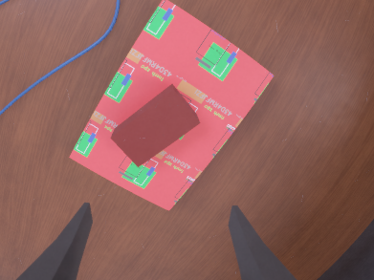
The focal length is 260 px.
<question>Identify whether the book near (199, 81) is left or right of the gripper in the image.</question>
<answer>Right.</answer>
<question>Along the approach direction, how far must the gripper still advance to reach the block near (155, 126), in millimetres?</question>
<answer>109 mm.</answer>
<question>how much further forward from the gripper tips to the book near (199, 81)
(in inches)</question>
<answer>5.2 in.</answer>
